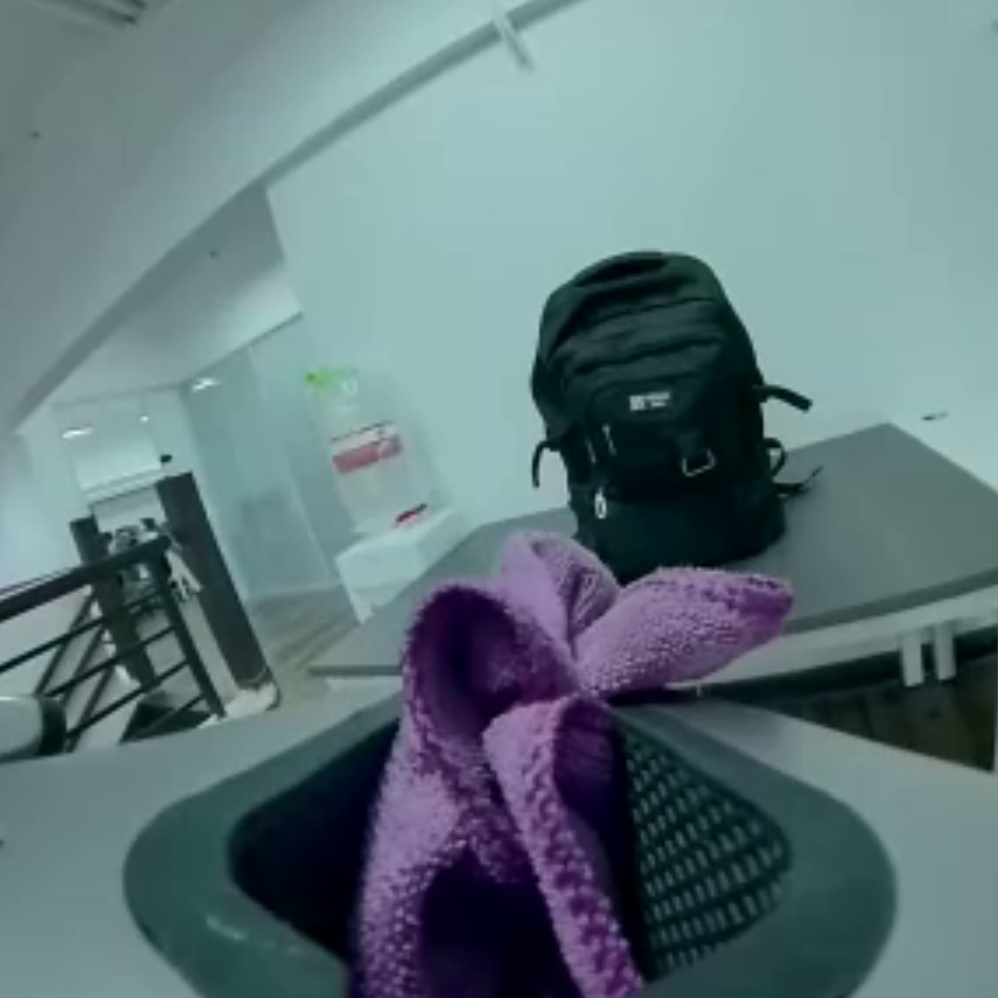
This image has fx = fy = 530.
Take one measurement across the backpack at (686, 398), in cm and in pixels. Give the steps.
Physical span ≈ 35.9 cm
Endpoints: (571, 485), (751, 351)
Span in the image = √((751 - 571)² + (485 - 351)²) = 224 px
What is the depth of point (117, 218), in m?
2.068
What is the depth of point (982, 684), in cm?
105.8
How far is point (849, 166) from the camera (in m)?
1.098
